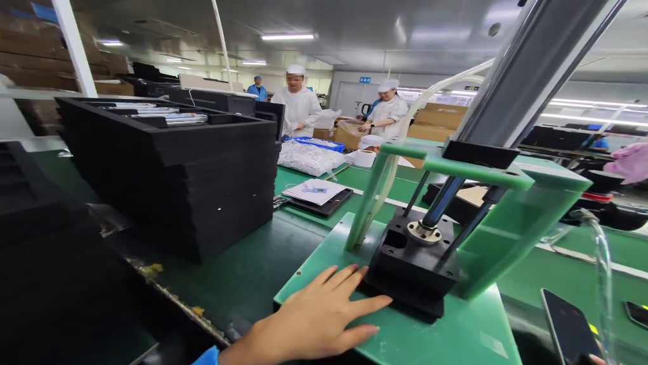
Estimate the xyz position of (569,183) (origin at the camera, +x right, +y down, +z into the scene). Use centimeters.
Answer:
(25.7, 0.2, 20.7)

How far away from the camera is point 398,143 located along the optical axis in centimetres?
27.9

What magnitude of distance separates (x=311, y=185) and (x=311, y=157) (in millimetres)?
257

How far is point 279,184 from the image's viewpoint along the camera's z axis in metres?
0.82

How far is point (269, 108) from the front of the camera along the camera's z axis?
113.0 centimetres

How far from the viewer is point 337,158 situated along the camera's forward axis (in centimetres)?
108.7

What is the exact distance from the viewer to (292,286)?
0.32m

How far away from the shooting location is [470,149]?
0.21 metres

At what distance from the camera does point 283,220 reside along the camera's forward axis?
24.54 inches

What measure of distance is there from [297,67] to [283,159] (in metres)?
1.19

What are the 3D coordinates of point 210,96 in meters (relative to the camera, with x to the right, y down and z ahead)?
(-0.587, -0.585, 0.970)

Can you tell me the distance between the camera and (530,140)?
4999 mm

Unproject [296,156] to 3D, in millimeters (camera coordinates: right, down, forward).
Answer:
(-138, -174, 1000)

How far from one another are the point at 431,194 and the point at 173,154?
88.4 cm

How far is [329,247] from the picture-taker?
0.40 meters
